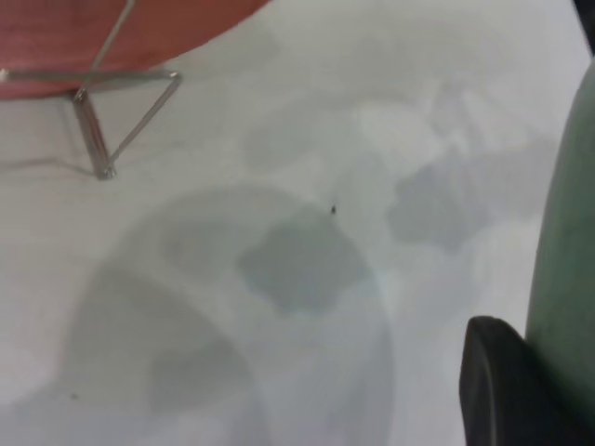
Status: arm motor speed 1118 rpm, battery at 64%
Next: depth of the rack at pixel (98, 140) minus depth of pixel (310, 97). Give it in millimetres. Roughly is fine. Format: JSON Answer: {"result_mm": -92}
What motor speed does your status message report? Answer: 1118 rpm
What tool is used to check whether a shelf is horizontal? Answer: A spirit level
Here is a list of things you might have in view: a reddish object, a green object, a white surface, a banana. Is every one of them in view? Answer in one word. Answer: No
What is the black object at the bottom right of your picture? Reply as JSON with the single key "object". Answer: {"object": "gripper finger"}
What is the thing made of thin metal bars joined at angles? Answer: A wire rack
